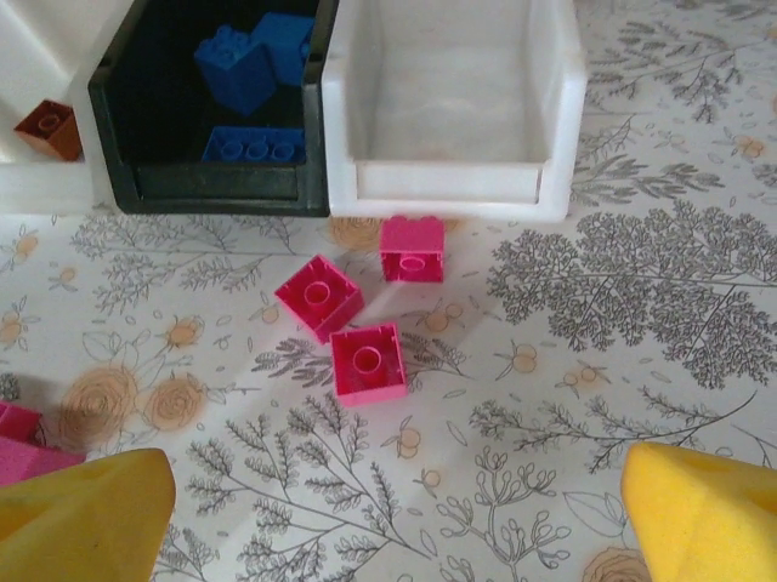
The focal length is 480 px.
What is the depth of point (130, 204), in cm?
25.8
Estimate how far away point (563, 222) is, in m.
0.267
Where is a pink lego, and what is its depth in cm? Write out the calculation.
Location: (324, 300)
Endpoints: (297, 272), (347, 323)
Apparent size = √((347 − 297)² + (323 − 272)²) = 71 px
True size ≈ 3.6 cm
Depth = focal length × true size ÷ apparent size = 480 × 3.6 ÷ 71 = 24.3 cm
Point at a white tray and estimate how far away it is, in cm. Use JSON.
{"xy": [454, 97], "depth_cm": 31.5}
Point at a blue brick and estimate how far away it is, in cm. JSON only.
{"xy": [236, 67], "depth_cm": 29.6}
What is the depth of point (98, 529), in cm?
7.2
